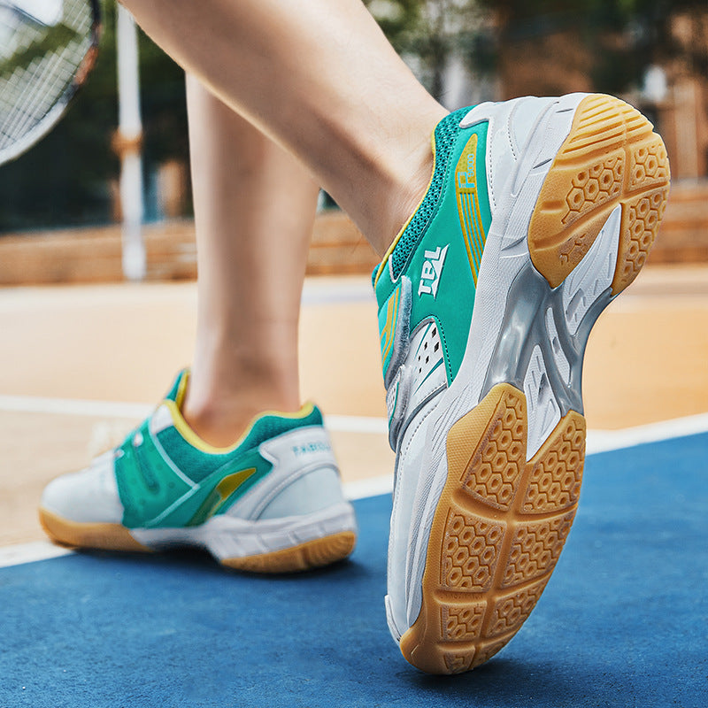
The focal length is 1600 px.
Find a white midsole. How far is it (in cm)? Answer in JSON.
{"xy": [482, 324], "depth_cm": 71.9}
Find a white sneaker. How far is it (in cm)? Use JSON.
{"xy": [503, 355], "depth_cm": 71.2}
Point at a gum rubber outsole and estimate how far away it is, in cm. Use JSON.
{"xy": [488, 440], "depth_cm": 70.2}
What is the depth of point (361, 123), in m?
0.745
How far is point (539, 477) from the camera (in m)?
0.713
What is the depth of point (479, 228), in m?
0.726
